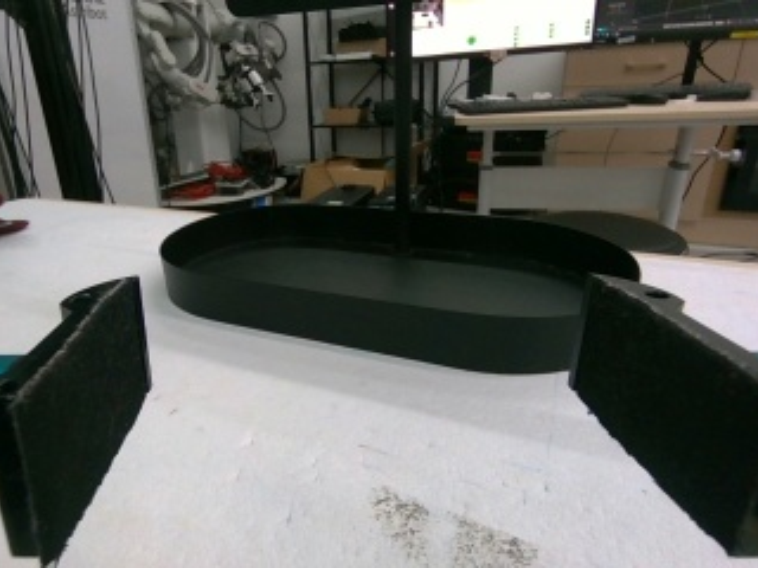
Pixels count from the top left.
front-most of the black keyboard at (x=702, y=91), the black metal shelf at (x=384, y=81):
the black keyboard
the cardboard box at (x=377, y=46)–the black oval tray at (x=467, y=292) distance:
309 cm
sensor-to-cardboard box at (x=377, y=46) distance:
306 cm
